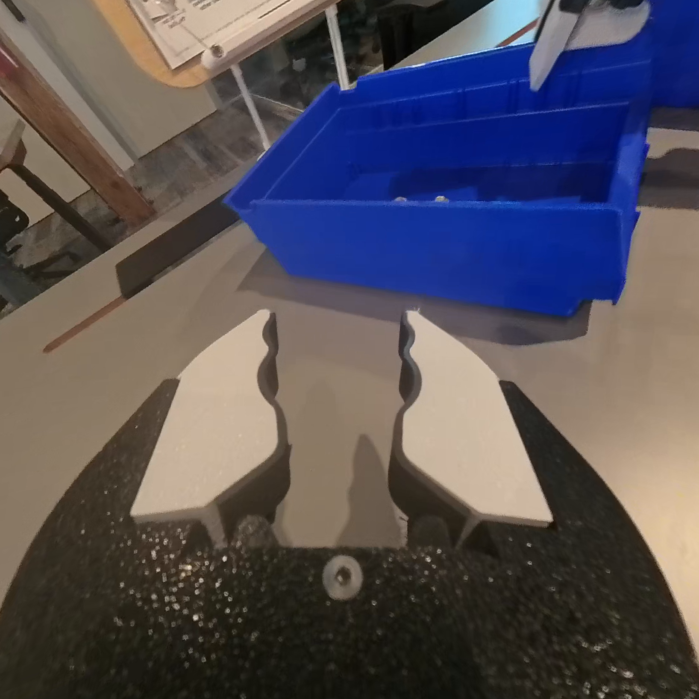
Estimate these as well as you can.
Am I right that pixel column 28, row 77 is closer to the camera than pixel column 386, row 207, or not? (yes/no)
no

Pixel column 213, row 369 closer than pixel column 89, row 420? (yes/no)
yes

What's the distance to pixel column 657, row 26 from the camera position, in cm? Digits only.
29.8

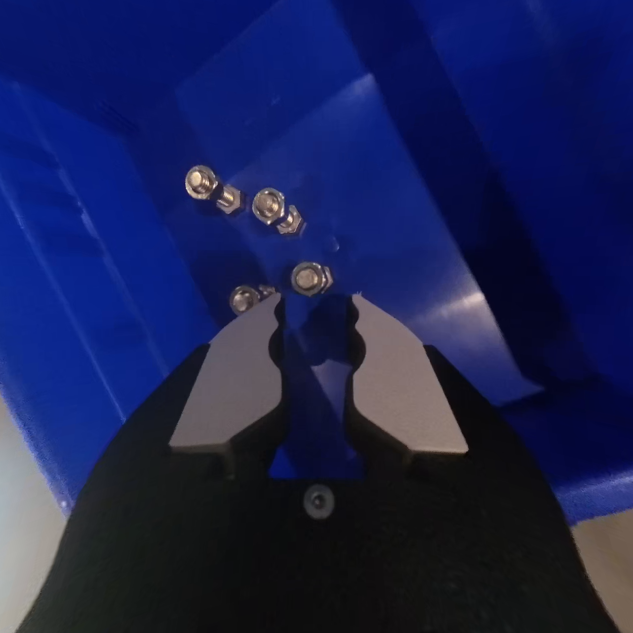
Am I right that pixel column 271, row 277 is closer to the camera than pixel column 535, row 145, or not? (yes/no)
no

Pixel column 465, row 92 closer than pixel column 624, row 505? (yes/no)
no

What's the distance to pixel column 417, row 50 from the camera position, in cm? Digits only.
13.7

